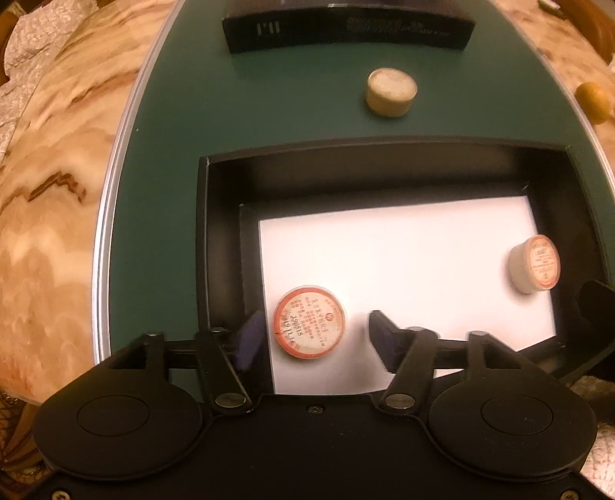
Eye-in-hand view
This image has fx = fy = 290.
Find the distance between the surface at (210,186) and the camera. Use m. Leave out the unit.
0.144
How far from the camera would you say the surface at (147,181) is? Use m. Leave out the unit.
0.208
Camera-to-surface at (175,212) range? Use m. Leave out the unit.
0.200
